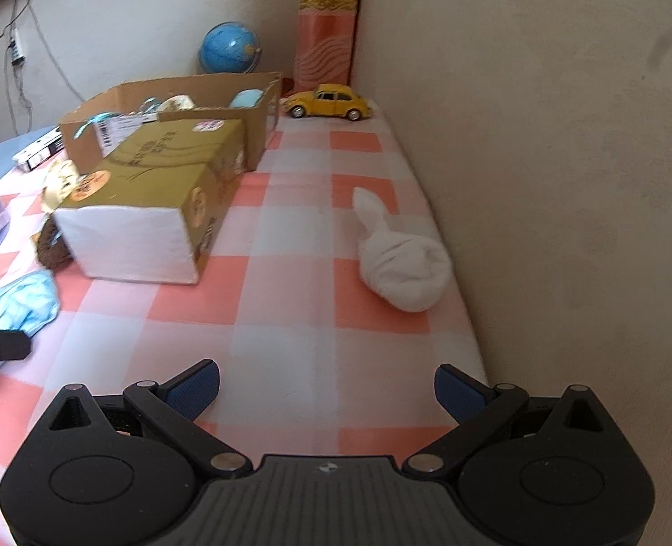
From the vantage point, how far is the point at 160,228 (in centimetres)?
16.2

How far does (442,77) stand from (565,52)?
16.3 centimetres

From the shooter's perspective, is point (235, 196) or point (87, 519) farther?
point (235, 196)

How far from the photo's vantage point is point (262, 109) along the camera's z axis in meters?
0.271

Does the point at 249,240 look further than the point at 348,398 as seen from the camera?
Yes

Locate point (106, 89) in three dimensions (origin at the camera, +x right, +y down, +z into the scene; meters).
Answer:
(-0.963, -0.795, 1.012)

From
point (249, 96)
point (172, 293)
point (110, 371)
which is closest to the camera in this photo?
point (110, 371)

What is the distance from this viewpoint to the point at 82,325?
0.532ft

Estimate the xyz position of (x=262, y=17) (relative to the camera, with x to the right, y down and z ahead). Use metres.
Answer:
(-0.261, -0.940, 0.941)

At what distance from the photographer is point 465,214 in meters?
0.227

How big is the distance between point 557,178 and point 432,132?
0.180 meters

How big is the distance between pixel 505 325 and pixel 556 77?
0.140 m

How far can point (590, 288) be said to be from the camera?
0.365 ft

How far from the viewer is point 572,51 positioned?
10.3 centimetres

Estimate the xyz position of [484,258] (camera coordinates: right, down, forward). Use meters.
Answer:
(0.095, -0.010, 0.201)

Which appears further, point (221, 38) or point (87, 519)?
point (221, 38)

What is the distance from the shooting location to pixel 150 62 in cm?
98.6

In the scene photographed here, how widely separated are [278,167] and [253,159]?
0.027 meters

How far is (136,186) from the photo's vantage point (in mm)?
164

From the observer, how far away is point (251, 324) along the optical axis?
0.586 feet

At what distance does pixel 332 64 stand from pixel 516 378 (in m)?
0.866

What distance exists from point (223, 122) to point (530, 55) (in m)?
0.220

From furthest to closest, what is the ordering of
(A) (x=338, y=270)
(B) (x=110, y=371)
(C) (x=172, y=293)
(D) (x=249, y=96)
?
(D) (x=249, y=96) → (A) (x=338, y=270) → (C) (x=172, y=293) → (B) (x=110, y=371)
